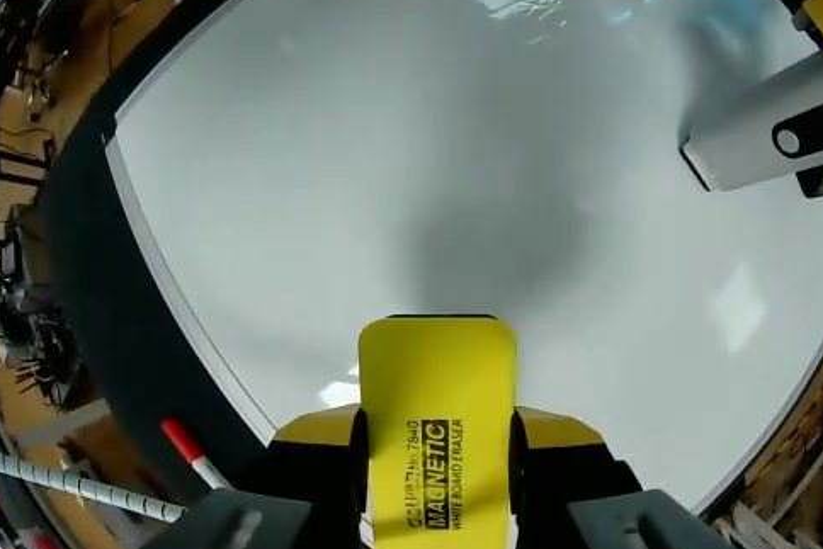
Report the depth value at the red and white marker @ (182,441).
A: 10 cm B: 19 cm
B: 19 cm
